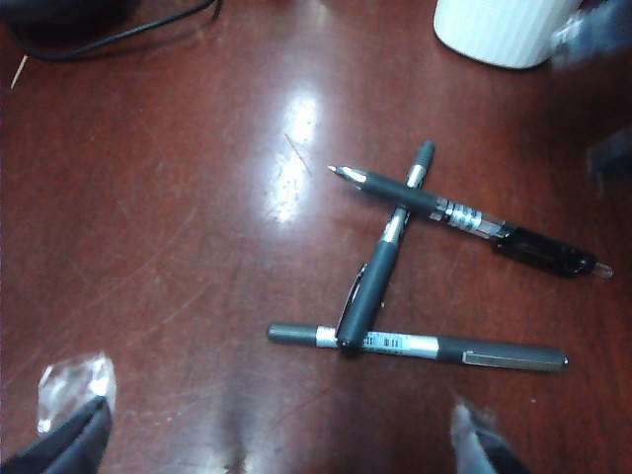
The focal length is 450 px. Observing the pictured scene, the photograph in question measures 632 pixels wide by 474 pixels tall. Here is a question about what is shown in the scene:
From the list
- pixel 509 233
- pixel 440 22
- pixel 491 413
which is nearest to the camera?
pixel 491 413

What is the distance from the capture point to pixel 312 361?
20.9 cm

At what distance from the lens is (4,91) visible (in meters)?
0.288

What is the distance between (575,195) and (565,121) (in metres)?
0.055

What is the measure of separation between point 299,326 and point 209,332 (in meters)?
0.044

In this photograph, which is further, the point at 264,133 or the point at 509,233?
the point at 264,133

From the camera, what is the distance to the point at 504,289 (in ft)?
0.747

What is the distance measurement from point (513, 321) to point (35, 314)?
232 mm

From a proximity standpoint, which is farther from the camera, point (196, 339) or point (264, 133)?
point (264, 133)

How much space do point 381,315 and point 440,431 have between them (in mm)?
57

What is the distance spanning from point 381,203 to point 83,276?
0.526 ft

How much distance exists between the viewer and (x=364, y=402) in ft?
0.659

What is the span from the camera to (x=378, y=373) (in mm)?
207

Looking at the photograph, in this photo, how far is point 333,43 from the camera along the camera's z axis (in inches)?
12.32

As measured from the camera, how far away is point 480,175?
261mm

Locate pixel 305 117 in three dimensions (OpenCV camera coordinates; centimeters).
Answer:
(-1.2, -7.6, 28.1)

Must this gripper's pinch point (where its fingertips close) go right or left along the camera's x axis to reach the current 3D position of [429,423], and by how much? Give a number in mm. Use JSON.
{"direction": "right", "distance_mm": 55}

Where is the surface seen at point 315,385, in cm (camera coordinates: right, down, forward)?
(-0.4, 6.7, 20.4)

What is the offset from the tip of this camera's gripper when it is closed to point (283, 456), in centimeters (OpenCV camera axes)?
(-0.8, 5.5, 9.5)

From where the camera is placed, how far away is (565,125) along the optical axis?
28.0cm

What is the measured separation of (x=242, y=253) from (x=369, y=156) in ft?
0.313

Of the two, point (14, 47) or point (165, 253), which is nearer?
point (165, 253)

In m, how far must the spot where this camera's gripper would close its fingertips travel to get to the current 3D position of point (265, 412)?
0.112

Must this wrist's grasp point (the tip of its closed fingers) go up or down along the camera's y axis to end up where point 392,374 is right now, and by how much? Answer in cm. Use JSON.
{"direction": "down", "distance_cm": 2.5}

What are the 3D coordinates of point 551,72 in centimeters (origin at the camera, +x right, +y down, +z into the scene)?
(15.2, -11.1, 30.2)

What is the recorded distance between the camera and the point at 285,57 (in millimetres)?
306

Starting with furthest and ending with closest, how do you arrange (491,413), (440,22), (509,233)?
(440,22), (509,233), (491,413)
